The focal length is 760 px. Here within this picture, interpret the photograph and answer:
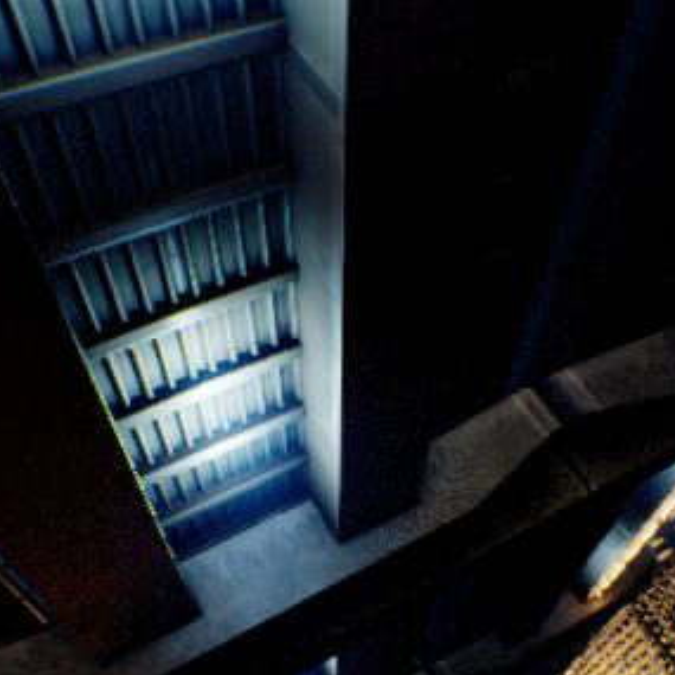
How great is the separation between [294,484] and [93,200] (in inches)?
354

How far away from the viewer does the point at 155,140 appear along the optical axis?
9.51 m

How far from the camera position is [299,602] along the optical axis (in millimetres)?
15344

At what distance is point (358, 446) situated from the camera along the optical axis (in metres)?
13.6

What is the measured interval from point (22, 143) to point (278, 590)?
10231 mm

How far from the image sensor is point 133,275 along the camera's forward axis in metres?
10.6

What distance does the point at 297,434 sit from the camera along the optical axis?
50.8 feet

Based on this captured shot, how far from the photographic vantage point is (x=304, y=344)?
42.1 feet

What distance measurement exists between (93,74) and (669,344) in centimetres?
1654

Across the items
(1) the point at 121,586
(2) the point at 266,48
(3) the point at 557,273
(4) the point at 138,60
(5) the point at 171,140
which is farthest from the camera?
(3) the point at 557,273

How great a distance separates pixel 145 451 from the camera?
13.1 m

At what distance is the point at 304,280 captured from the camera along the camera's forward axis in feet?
38.0

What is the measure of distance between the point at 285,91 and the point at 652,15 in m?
8.02

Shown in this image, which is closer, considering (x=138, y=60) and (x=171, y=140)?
(x=138, y=60)

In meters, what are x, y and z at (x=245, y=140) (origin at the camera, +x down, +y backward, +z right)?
(-2.27, -10.13, -1.08)

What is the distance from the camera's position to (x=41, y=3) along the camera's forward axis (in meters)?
8.01

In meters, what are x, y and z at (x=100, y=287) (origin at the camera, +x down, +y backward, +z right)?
(-0.52, -10.51, -3.04)

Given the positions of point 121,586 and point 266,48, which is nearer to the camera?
point 266,48

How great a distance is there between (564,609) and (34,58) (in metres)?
41.1

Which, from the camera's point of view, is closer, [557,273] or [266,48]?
[266,48]

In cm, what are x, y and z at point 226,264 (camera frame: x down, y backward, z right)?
(-91, -1134, -153)

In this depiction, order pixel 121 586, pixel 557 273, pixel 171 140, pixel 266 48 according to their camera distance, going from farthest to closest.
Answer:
pixel 557 273, pixel 121 586, pixel 171 140, pixel 266 48

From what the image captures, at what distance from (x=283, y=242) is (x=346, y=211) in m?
2.40
